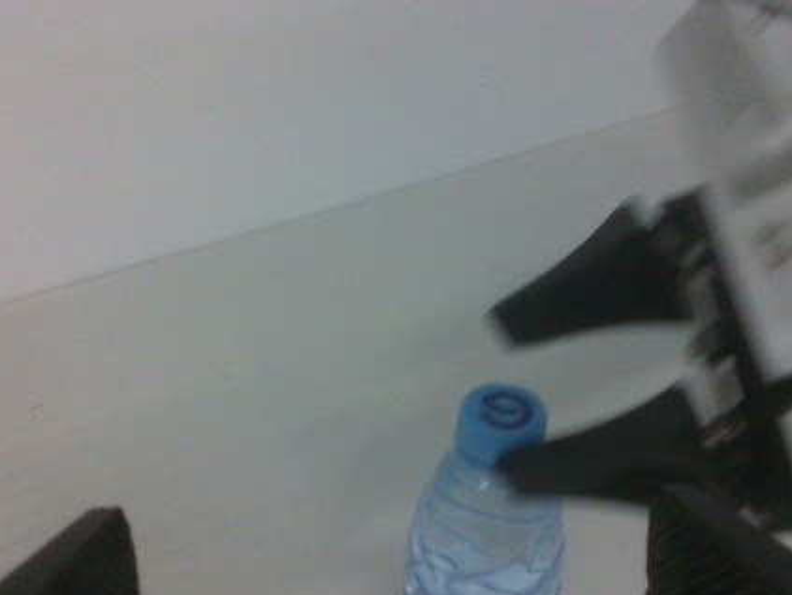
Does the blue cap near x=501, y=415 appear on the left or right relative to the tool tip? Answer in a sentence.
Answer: Compared with the jaws, the blue cap near x=501, y=415 is off to the right.
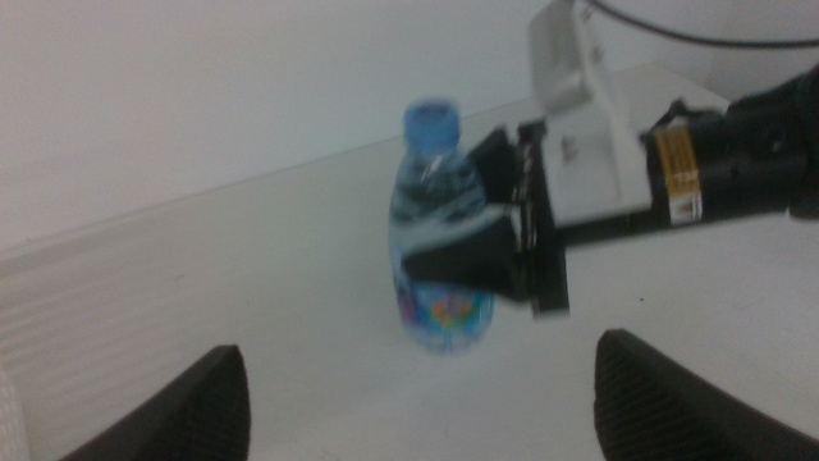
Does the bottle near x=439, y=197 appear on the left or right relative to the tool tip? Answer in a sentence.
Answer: Compared with the jaws, the bottle near x=439, y=197 is off to the right.
